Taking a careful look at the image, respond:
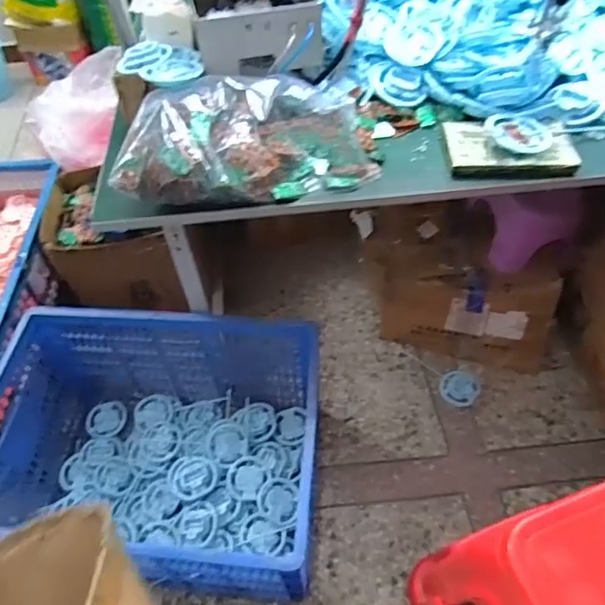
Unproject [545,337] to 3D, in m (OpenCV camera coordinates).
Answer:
(0.674, 0.096, 1.474)

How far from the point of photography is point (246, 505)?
4.124 ft

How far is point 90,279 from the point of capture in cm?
145.8

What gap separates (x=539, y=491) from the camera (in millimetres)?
1335

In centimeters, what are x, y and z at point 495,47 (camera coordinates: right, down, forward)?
(36.9, -48.9, 98.7)

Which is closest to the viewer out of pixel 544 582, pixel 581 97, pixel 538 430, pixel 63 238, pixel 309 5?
pixel 544 582

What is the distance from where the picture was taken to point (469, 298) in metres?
1.46

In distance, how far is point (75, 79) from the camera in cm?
157.6

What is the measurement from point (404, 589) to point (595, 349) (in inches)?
31.06

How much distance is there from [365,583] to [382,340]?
657mm

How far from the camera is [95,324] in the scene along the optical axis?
1.24 meters

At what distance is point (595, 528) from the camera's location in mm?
751

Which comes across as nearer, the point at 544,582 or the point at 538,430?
the point at 544,582

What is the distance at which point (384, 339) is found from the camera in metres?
1.61

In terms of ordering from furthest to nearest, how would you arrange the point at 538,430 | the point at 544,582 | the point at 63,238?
the point at 538,430 > the point at 63,238 > the point at 544,582

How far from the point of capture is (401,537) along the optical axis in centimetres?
128.1

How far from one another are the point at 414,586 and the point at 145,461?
696mm

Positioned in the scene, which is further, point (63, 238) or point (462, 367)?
point (462, 367)

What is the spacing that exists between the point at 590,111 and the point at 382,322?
822 mm

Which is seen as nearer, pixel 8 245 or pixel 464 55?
pixel 464 55

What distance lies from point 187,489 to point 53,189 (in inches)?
34.13

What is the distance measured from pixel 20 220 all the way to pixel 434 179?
126.2 centimetres

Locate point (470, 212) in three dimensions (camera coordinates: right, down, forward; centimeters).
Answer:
(48.4, -26.0, 150.4)
